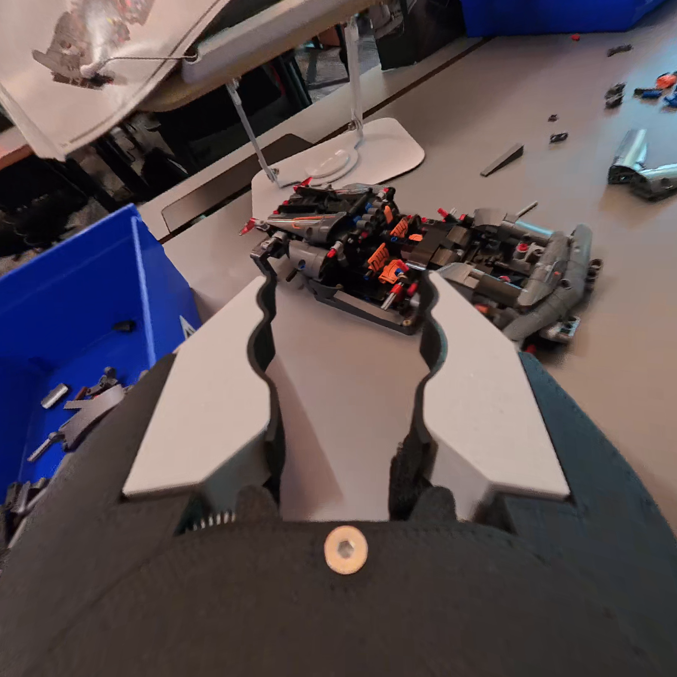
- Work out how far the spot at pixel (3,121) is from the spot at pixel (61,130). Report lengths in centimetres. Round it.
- about 223 centimetres
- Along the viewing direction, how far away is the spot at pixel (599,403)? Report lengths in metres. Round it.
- about 0.20 metres
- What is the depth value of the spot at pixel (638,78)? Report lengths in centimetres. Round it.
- about 34 centimetres
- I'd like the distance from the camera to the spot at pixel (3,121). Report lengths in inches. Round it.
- about 67 inches
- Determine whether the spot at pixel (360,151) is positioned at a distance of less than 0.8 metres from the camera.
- yes
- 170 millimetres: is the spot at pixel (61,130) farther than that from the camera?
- yes
